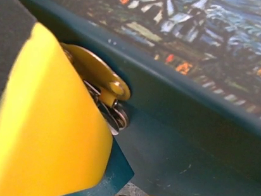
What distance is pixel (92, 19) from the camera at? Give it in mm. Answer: 61 mm
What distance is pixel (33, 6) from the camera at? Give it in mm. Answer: 64 mm
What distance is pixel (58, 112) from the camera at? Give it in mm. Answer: 49 mm
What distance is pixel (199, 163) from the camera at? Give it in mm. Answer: 79 mm
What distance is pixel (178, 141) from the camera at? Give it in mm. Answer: 76 mm
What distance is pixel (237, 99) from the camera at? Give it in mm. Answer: 51 mm
